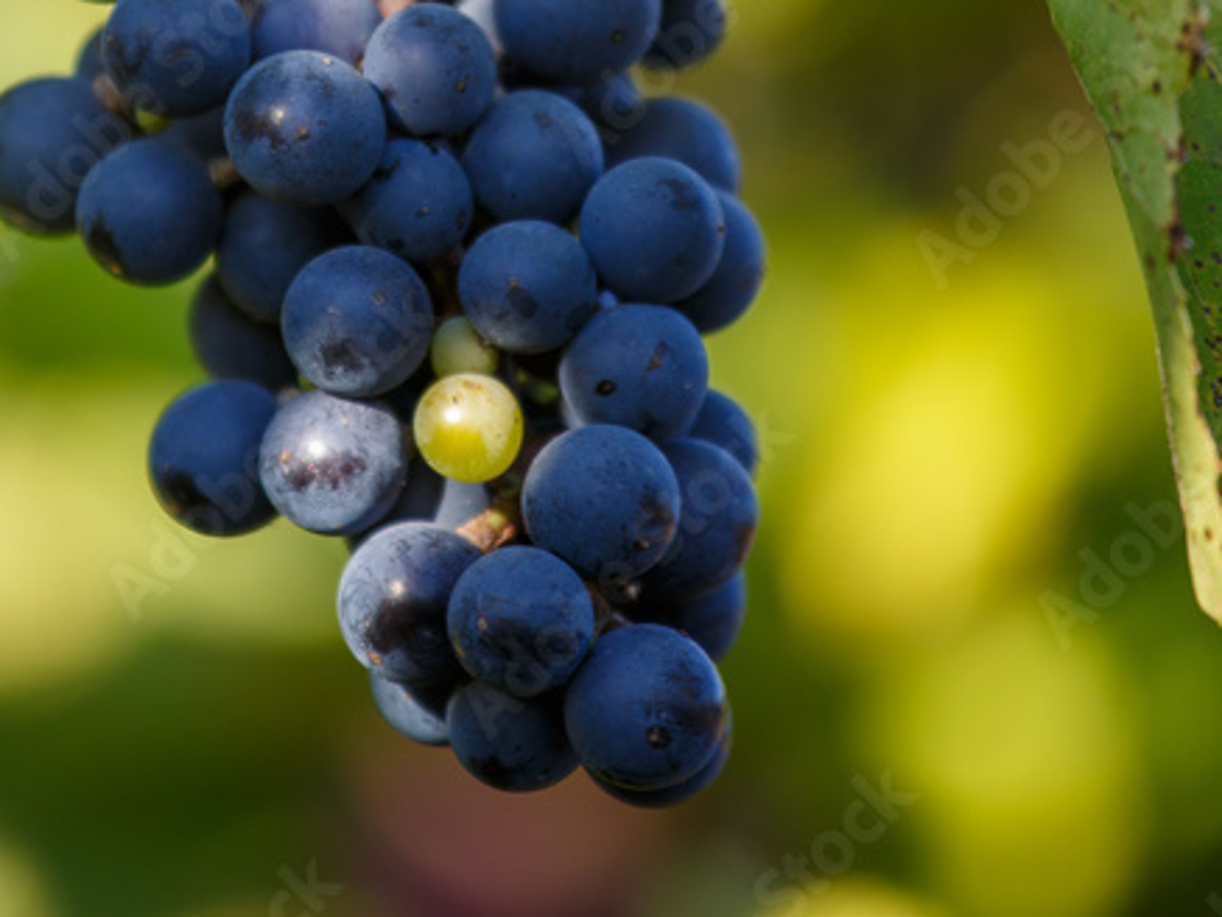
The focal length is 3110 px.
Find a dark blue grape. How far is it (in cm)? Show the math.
Position in the image: (647, 708)
Endpoints: (627, 789), (666, 627)
Apparent size = √((666 − 627)² + (789 − 627)²) = 167 px
Physical size ≈ 1.3 cm
Distance = focal length × physical size ÷ apparent size = 3110 × 1.3 ÷ 167 = 24.2 cm
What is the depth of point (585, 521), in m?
0.247
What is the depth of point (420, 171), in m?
0.259
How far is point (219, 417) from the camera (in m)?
0.266
